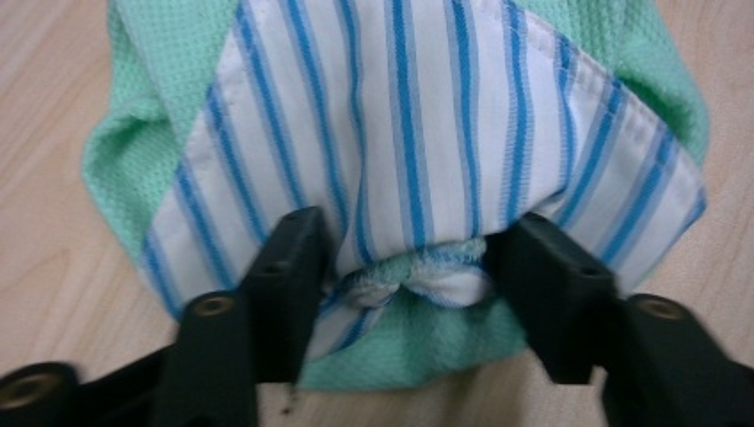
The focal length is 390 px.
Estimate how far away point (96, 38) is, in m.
0.136
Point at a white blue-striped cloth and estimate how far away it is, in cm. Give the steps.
Position in the image: (415, 114)
Edge pixels: (175, 177), (699, 177)
Size in the image = 699 − 175 = 524 px
Real size ≈ 12.5 cm
Distance = focal length × real size / size in the image = 390 × 12.5 / 524 = 9.3 cm
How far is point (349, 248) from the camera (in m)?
0.091
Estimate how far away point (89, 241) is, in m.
0.120
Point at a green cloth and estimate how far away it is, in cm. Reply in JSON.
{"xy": [427, 340], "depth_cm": 9.1}
